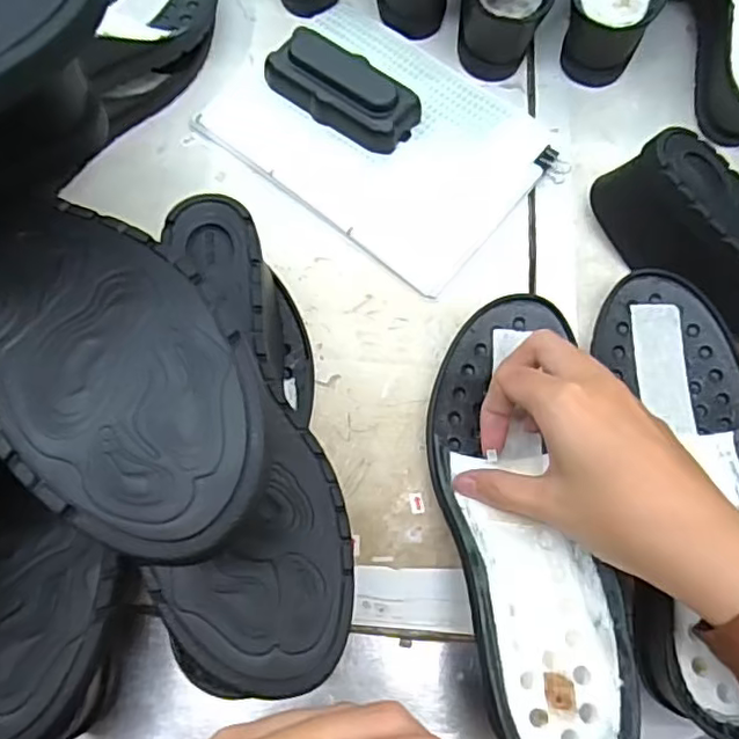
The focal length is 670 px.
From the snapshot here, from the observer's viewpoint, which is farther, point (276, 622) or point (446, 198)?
point (446, 198)

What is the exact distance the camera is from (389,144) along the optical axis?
0.452 m

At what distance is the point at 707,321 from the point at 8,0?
390mm

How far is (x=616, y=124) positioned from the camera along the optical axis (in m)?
0.484

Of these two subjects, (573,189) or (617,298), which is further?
(573,189)

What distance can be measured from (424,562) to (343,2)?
0.417 meters

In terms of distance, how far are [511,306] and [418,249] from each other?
0.073 meters

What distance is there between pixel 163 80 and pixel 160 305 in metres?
0.285

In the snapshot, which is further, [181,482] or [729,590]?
[729,590]

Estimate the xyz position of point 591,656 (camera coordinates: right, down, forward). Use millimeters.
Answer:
(102, 131, 307)

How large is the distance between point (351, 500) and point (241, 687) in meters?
0.123

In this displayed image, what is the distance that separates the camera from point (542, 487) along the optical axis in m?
0.320

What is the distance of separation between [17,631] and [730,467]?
369mm

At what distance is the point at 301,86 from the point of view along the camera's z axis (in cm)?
45.4

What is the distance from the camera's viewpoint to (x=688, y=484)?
0.913ft

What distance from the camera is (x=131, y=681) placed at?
0.361 m

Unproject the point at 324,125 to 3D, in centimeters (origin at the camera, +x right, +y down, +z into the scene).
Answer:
(-3.1, -16.7, 45.8)

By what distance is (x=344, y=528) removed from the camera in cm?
30.1

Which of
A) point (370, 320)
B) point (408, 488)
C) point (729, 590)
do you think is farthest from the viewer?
point (370, 320)

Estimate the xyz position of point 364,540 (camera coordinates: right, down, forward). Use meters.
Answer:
(-0.003, 0.094, 0.369)

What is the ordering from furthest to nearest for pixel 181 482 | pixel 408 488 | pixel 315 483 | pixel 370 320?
pixel 370 320, pixel 408 488, pixel 315 483, pixel 181 482

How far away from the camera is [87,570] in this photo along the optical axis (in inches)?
11.08

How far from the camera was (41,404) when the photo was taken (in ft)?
0.765
